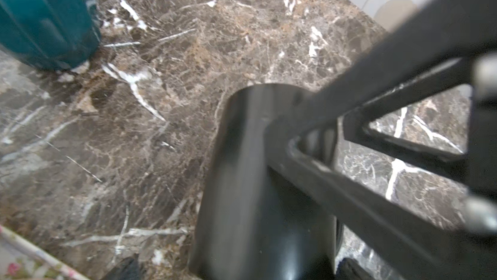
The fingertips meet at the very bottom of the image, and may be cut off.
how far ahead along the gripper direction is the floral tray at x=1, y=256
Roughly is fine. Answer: 2 centimeters
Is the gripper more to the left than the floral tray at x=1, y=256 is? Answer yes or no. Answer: No
